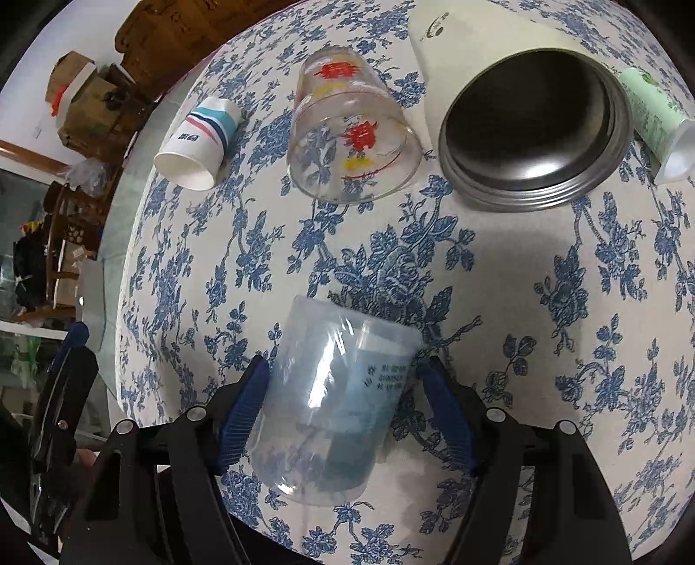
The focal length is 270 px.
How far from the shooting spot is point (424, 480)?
11.1cm

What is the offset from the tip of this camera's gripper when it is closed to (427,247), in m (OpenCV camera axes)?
(0.040, -0.060, 0.003)

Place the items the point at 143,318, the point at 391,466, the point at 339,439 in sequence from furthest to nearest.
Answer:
the point at 143,318
the point at 391,466
the point at 339,439

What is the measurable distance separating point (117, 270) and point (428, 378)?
1.735 feet

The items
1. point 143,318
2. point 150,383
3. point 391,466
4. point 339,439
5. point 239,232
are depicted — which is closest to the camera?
point 339,439

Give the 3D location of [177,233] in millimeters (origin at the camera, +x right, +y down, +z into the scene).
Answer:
(-184, -65, 245)

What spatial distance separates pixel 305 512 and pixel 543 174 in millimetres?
248

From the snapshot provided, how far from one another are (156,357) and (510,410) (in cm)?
31.7

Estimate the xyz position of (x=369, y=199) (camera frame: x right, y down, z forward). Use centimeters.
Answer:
(1.3, -5.4, 14.8)

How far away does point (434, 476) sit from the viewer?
0.110 metres

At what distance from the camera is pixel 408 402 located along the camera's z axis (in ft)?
0.406

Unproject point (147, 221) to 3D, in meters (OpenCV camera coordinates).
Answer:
(-0.292, -0.105, 0.302)

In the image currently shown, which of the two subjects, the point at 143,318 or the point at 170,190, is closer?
the point at 143,318

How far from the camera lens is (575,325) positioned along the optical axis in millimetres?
92

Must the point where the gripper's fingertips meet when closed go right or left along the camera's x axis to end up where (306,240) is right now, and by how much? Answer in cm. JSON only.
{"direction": "left", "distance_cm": 2.6}

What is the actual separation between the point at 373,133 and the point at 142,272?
12.76 inches

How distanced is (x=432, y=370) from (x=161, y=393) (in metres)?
0.275

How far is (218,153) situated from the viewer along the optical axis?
8.03 inches

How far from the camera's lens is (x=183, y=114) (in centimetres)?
34.7

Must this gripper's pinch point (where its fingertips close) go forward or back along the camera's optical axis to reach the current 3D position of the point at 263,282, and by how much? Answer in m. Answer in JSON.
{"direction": "forward", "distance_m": 0.046}

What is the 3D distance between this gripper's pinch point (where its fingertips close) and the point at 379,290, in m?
0.042

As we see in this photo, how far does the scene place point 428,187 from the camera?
0.136m

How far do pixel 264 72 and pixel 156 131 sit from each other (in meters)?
0.409

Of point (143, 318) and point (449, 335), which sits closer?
point (449, 335)

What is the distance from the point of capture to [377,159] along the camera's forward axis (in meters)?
0.150

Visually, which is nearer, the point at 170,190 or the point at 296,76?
the point at 296,76

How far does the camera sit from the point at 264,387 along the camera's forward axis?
0.100 meters
